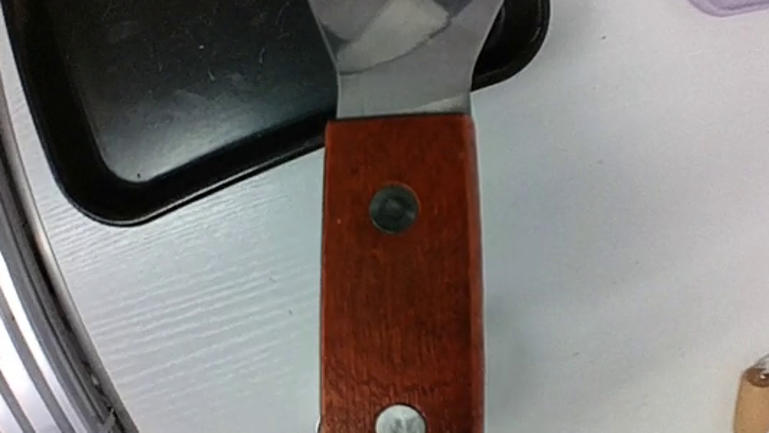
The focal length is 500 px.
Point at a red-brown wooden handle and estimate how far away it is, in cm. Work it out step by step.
Location: (403, 339)
Edges: (322, 342), (482, 342)
Size in pixels = 482 - 322 = 160 px
Real size ≈ 2.1 cm
Depth = focal length × real size / size in pixels = 500 × 2.1 / 160 = 6.6 cm
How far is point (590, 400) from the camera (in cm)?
27.7
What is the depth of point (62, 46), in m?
0.20
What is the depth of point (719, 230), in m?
0.27
